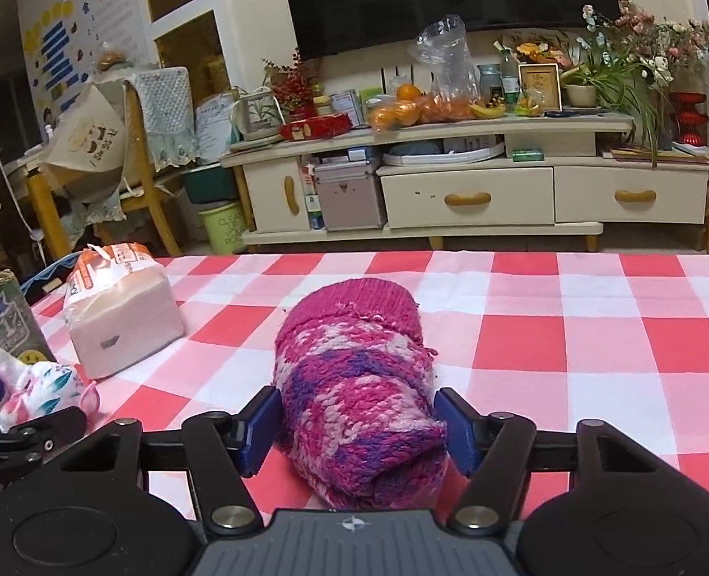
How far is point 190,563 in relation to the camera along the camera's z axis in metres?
0.04

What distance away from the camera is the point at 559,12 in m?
1.00

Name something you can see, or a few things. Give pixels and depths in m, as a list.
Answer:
- TV cabinet [465, 198]: 1.171 m
- floral cloth [45, 388]: 0.193 m

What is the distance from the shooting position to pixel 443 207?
1224mm

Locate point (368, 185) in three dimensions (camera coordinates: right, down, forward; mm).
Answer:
(42, -320, 1273)

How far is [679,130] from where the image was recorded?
3.208 ft

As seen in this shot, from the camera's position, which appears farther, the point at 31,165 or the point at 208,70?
the point at 208,70

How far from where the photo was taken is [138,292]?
0.27m

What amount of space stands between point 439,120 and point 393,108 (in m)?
0.14

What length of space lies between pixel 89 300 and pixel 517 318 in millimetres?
288

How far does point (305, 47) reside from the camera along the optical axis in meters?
1.37

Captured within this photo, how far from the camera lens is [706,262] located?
24.2 centimetres

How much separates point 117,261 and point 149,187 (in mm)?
1386

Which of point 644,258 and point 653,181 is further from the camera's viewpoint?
point 653,181

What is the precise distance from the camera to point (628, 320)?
214mm

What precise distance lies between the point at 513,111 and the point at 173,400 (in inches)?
49.04

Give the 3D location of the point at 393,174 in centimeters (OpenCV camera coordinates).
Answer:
(11.9, -34.6, 123.0)

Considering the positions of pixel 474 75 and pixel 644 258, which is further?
pixel 474 75
